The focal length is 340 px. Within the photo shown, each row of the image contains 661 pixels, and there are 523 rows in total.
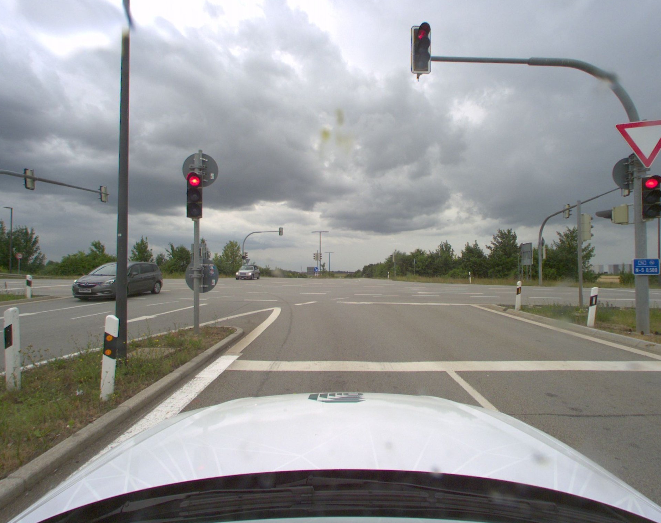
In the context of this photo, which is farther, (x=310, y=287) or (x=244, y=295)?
(x=310, y=287)

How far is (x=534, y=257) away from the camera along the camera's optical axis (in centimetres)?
3779

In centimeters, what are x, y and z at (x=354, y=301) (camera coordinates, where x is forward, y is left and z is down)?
(1408, -102, 168)

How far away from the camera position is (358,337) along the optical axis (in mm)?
7189

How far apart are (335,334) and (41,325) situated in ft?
25.4

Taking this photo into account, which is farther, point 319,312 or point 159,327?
point 319,312

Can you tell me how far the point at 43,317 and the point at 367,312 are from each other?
392 inches

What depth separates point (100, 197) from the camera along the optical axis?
72.8 feet

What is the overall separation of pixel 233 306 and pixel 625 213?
1164 cm

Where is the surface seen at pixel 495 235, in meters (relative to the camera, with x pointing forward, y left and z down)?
(42.55, -20.94, -3.23)

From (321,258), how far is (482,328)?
1429 inches

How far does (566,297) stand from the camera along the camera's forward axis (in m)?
17.0

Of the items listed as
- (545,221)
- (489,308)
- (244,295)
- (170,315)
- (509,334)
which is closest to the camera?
(509,334)

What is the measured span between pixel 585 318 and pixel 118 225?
10.7 metres

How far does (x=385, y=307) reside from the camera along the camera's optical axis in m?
12.3

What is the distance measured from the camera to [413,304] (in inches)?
518

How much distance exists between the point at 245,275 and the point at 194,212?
91.0ft

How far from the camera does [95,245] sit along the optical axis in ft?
134

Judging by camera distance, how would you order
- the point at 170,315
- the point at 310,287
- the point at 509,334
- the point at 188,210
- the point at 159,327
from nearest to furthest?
the point at 188,210, the point at 509,334, the point at 159,327, the point at 170,315, the point at 310,287

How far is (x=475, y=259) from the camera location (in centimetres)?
4287

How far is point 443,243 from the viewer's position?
47074mm

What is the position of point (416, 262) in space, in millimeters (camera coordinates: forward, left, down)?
(48422, -12449, 120)

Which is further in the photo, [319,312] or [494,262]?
[494,262]
